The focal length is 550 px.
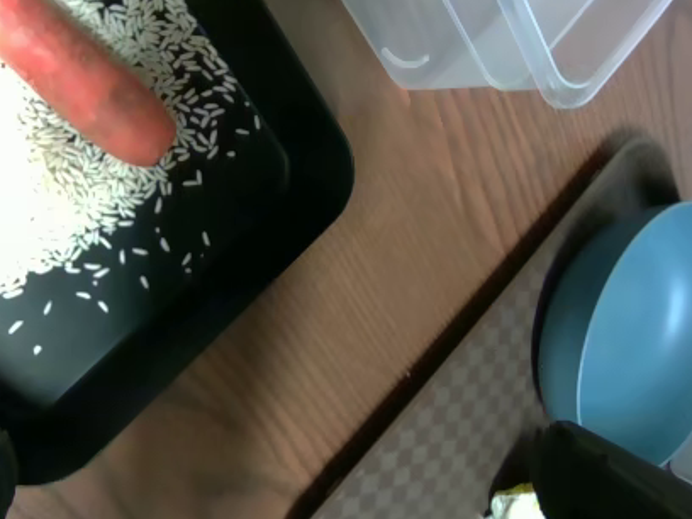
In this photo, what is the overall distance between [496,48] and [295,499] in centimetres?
24.9

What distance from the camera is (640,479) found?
0.077 m

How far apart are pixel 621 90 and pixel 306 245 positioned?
297 millimetres

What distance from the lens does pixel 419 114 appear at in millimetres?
307

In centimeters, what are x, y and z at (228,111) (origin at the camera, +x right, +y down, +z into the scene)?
(-5.3, -6.6, 24.0)

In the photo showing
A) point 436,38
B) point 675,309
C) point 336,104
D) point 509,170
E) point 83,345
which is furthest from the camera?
point 675,309

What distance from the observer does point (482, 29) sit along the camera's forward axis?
217 mm

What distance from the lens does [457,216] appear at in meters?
0.339

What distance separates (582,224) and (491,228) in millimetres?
85

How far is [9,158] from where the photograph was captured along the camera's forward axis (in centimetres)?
19.2

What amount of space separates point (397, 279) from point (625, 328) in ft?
0.762

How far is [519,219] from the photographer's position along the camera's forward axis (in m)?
0.373

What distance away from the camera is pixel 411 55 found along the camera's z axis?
0.870ft

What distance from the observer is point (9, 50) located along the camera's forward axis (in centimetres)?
16.9

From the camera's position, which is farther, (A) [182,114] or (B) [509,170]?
(B) [509,170]

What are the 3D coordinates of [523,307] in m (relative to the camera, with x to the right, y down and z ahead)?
(0.115, 0.032, 0.381)

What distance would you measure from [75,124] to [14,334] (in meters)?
0.088

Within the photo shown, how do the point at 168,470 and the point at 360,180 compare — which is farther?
the point at 360,180

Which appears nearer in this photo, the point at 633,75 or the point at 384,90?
the point at 384,90

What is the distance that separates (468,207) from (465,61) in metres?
0.118

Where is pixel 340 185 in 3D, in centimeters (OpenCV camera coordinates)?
(-0.3, -3.2, 24.1)

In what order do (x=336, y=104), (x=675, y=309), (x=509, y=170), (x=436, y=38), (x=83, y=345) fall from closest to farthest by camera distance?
(x=83, y=345) → (x=436, y=38) → (x=336, y=104) → (x=509, y=170) → (x=675, y=309)

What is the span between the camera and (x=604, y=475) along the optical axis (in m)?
0.082
